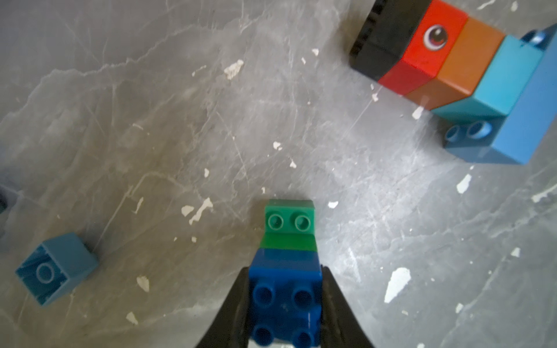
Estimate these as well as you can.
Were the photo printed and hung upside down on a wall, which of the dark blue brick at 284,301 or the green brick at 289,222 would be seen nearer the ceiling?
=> the dark blue brick
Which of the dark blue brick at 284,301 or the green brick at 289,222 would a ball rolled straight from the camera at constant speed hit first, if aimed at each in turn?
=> the dark blue brick
